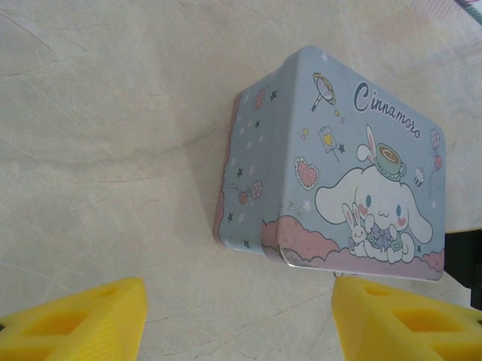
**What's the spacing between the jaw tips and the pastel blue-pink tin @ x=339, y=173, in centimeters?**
The distance from the fingertips to the pastel blue-pink tin is 11.1 cm.

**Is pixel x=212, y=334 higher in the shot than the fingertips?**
No.

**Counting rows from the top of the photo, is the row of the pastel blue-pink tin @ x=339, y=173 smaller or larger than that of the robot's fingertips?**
The row number is smaller for the pastel blue-pink tin @ x=339, y=173.

